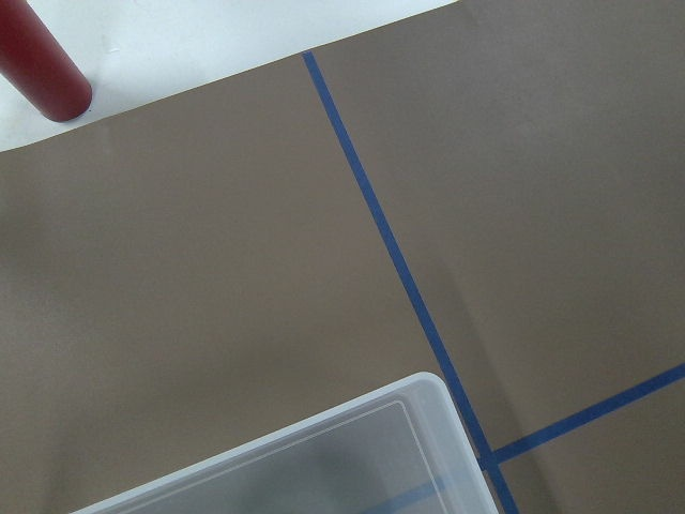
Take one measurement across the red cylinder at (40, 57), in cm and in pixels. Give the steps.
True span ≈ 6.1 cm
Endpoints: (9, 81), (58, 44)
Span in pixels = sqrt((58 - 9)^2 + (81 - 44)^2) = 61 px
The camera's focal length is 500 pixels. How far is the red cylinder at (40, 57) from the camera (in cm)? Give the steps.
Depth = focal length * true span / span in pixels = 500 * 6.1 / 61 = 50.0 cm
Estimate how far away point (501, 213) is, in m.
0.448
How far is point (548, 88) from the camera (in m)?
0.484
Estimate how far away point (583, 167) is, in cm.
46.2
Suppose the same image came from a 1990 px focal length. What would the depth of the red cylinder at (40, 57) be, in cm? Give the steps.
Depth = focal length * true span / span in pixels = 1990 * 6.1 / 61 = 199.0 cm
